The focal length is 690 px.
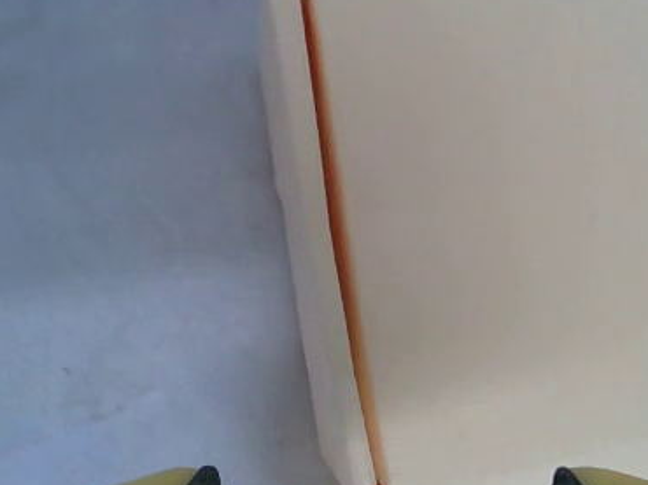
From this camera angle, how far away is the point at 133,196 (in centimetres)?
16.8

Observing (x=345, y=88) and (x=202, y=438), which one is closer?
(x=345, y=88)

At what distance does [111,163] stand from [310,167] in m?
0.056

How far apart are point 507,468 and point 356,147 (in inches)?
2.79

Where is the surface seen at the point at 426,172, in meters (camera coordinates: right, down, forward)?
(0.021, -0.014, 0.138)

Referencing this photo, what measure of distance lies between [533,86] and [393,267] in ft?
0.167

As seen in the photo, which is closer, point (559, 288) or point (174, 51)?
point (559, 288)

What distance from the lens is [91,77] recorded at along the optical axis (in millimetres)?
167

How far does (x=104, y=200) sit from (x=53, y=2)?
4.8 cm

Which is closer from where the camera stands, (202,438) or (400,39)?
(400,39)

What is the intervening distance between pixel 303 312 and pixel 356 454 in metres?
0.042

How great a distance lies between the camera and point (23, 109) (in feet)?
0.538

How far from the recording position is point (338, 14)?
137mm

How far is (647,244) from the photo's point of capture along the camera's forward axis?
0.147 meters

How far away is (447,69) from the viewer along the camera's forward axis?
0.464 ft

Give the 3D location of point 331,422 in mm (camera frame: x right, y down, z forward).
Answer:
(2, 38, 145)

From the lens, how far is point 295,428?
172mm

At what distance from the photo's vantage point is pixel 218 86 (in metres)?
0.173

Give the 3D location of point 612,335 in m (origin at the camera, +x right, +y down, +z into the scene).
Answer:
(0.062, 0.020, 0.143)

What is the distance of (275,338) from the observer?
17.2 centimetres
